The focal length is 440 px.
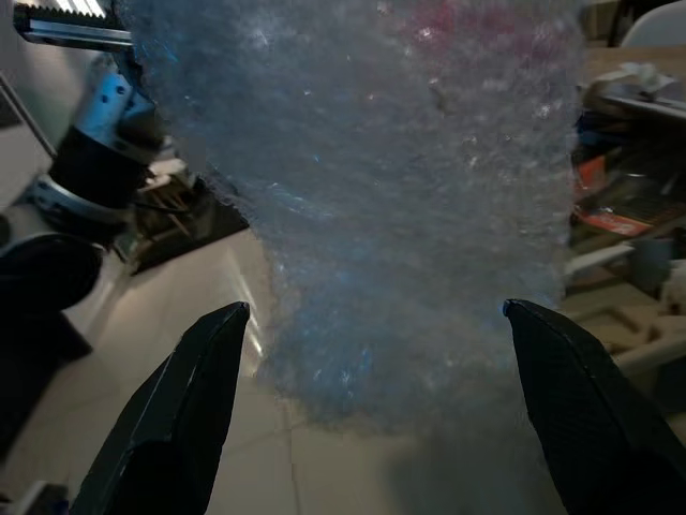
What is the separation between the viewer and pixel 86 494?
62 mm

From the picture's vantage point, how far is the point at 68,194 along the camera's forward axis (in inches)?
10.90

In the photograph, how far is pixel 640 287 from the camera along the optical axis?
0.272 m

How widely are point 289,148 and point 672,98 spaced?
0.348 m

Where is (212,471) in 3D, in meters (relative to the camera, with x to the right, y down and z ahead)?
(-0.026, 0.044, 0.084)

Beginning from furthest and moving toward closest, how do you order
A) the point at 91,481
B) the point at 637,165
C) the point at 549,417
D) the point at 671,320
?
the point at 637,165, the point at 671,320, the point at 549,417, the point at 91,481

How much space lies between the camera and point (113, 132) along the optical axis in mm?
267

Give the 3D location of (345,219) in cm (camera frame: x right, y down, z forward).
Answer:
(0.1, -1.0, 14.4)

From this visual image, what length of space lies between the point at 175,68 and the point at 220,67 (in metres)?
0.017

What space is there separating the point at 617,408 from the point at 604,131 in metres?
0.385

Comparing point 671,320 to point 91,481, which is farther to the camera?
point 671,320

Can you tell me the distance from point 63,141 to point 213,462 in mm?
269

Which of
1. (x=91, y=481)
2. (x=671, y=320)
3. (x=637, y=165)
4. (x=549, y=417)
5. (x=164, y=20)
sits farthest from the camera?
(x=637, y=165)

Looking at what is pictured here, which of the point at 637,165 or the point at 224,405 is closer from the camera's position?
the point at 224,405

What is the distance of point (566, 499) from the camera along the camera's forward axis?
0.084m

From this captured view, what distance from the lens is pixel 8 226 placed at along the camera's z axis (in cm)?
26.8

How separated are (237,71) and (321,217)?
0.170 ft

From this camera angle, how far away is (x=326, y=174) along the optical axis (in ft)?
0.460

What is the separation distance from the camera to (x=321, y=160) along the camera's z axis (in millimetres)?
138

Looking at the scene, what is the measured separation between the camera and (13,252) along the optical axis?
26.5 cm

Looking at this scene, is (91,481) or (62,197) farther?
(62,197)

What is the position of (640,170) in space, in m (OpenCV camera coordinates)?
(0.230, -0.061, 0.330)

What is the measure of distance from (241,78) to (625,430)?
0.419 feet
